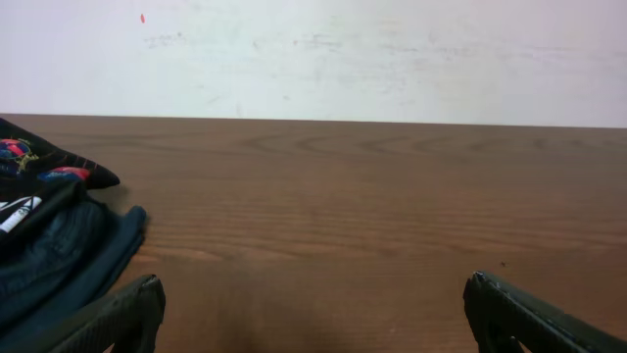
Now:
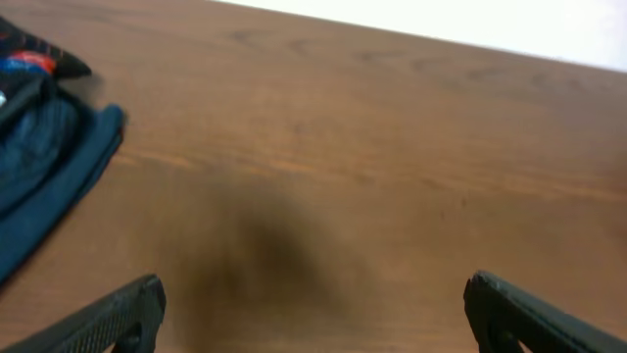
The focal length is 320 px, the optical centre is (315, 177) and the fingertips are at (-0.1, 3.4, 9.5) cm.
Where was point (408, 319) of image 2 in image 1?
out of view
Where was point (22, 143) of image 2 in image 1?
[48, 243]
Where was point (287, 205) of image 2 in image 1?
[312, 285]
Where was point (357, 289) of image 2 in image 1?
out of view
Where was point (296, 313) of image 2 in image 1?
out of view
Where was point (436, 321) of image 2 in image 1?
out of view
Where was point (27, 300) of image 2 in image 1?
out of view
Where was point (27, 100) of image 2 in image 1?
[60, 202]
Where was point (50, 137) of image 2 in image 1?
[76, 237]
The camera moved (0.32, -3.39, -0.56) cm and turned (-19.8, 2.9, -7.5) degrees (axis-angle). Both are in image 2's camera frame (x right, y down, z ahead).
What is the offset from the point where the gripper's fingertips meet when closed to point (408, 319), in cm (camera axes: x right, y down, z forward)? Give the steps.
Match in image 1: out of view, so can't triangulate
Estimated depth: about 27.0 cm
Right of the camera = (x - centre x) * depth / focal length = (408 - 315) * 27.0 / 320 = 7.8 cm
Down from the camera = (y - centre y) * depth / focal length = (319 - 177) * 27.0 / 320 = 12.0 cm
Offset = (right, down, depth) - fingertips = (7.8, 12.0, 27.0) - (-0.1, 3.4, 9.5) = (7.9, 8.6, 17.5) cm
Between the fingers? no
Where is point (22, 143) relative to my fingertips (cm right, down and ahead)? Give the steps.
Match in image 1: (48, 243)
Lens distortion: small
Corrected for the turn = (48, 243) rotated by (19.8, -2.9, 7.5) degrees = (18, 93)
Parallax in y = 93 - 143 = -50 px
Pixels from centre = 93 - 177 = -84 px
Depth = (focal length * move down - pixels from centre * move ahead) / parallax = (320 * (-3.39) - (-84) * (-0.56)) / (-50) = (-1084.8 - 47.04) / (-50) = -1131.84 / (-50) = 22.6 cm
Right of the camera: about -21.1 cm
Down from the camera: about -2.4 cm
Offset = (right, down, depth) - fingertips = (-21.1, -2.4, 22.6) - (-0.1, 3.4, 9.5) = (-21.0, -5.8, 13.1) cm
Between the fingers? no
